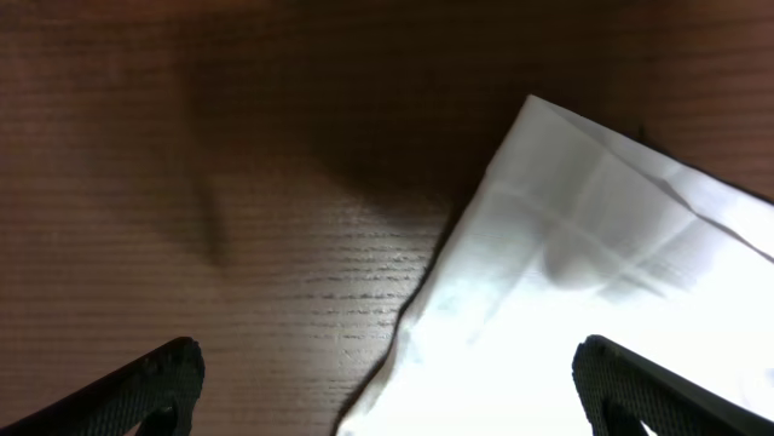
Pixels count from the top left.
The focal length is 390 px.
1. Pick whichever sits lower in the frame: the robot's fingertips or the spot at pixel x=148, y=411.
the spot at pixel x=148, y=411
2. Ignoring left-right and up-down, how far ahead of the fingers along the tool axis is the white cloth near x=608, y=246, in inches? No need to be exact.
approx. 1 in
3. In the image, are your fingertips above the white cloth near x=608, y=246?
no
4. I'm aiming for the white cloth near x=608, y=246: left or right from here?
right
